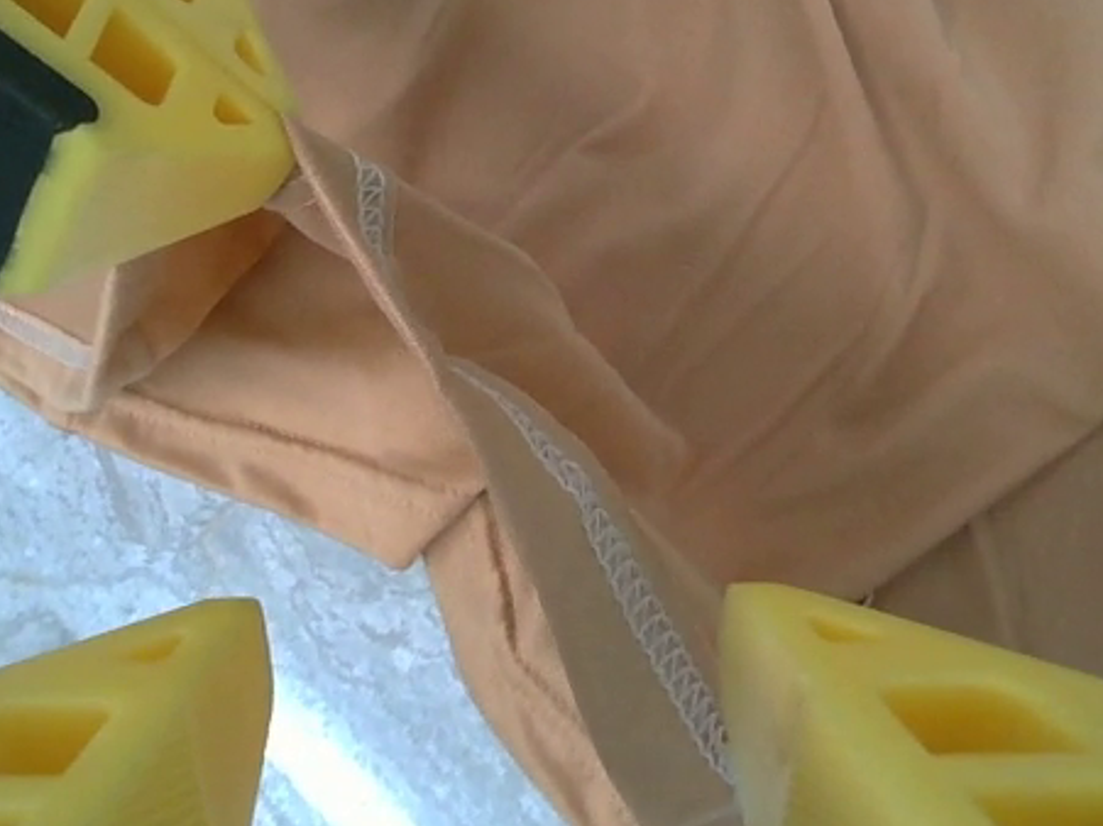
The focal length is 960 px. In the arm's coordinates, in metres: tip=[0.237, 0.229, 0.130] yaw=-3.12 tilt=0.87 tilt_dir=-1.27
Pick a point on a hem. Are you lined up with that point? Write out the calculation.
Hem: pixel (602, 543)
Going straight down, the gripper lands at: (586, 642)
Error right in the picture: about 0.003 m
Error up in the picture: about 0.013 m
Picture right, in the arm's axes = (cos(yaw), sin(yaw)) = (cos(-3.12), sin(-3.12)) = (-1.000, -0.022)
Picture up, in the arm's axes = (-sin(yaw), cos(yaw)) = (0.022, -1.000)
Move = error right * picture right + error up * picture up = 0.003 * (-1.000, -0.022) + 0.013 * (0.022, -1.000) = (-0.003, -0.013) m
New position = tip + move = (0.237, 0.229) + (-0.003, -0.013) = (0.234, 0.216) m
Distance to move = sqrt((-0.003)^2 + (-0.013)^2) = 0.013 m
Lined up (within 0.02 m)? 0.013 < 0.02, so yes
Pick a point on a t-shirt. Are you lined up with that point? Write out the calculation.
T-shirt: pixel (798, 54)
Going straight down, the gripper lands at: (586, 642)
Error right in the picture: about 0.044 m
Error up in the picture: about 0.130 m
Picture right, in the arm's axes = (cos(yaw), sin(yaw)) = (cos(-3.12), sin(-3.12)) = (-1.000, -0.022)
Picture up, in the arm's axes = (-sin(yaw), cos(yaw)) = (0.022, -1.000)
Move = error right * picture right + error up * picture up = 0.044 * (-1.000, -0.022) + 0.130 * (0.022, -1.000) = (-0.041, -0.131) m
New position = tip + move = (0.237, 0.229) + (-0.041, -0.131) = (0.196, 0.098) m
Distance to move = sqrt((-0.041)^2 + (-0.131)^2) = 0.137 m
Lined up (within 0.02 m)? 0.137 >= 0.02, so no
